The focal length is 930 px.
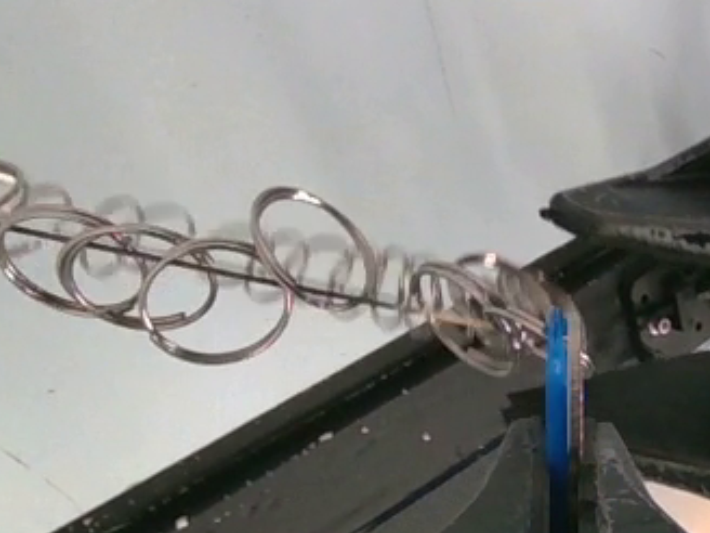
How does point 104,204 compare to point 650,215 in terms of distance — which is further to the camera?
point 104,204

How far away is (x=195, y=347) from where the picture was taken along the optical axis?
1.456 feet

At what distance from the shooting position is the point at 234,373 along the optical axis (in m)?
0.454

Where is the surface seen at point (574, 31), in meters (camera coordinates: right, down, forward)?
(0.121, -0.130, 0.510)

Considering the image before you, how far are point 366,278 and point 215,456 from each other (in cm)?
11.0

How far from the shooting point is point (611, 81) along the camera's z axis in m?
0.528

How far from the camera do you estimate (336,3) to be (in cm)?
44.7

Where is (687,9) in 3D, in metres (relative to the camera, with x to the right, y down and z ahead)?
(0.200, -0.157, 0.546)

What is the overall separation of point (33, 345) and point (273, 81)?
0.150 metres

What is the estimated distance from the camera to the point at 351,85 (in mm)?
456

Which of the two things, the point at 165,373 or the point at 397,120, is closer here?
the point at 165,373

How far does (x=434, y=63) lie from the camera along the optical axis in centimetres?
47.5

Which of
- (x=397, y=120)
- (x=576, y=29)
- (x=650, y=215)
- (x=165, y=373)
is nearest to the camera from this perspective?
(x=650, y=215)

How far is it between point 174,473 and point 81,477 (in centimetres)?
4.0

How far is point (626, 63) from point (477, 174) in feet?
0.397

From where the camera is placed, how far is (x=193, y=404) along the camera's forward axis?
0.448m

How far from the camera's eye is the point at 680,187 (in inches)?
7.00
